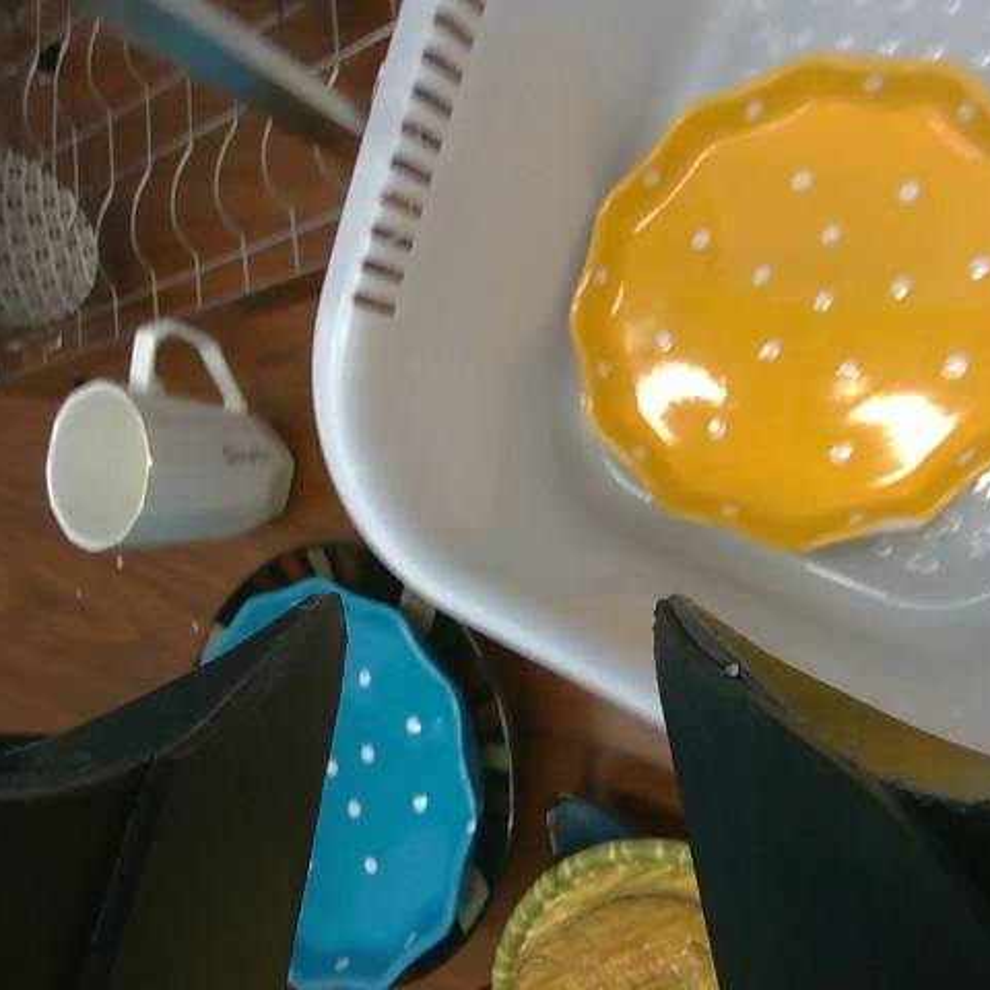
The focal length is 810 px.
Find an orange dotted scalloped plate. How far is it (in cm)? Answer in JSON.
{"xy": [832, 304], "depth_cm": 32.8}
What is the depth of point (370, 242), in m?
0.275
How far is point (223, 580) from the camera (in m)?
0.520
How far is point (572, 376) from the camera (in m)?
0.383
